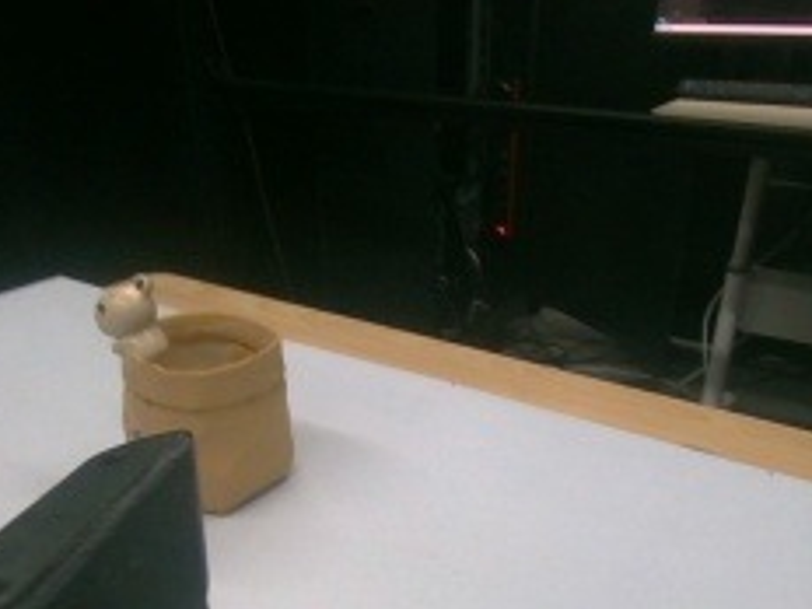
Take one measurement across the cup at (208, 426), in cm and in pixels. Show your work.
Real size ≈ 10.5 cm
Opposite edges: (208, 313), (208, 512)
Size in the image = 512 − 313 = 199 px
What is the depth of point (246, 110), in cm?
144.1
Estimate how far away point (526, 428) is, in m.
0.452
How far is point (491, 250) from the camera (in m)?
2.146
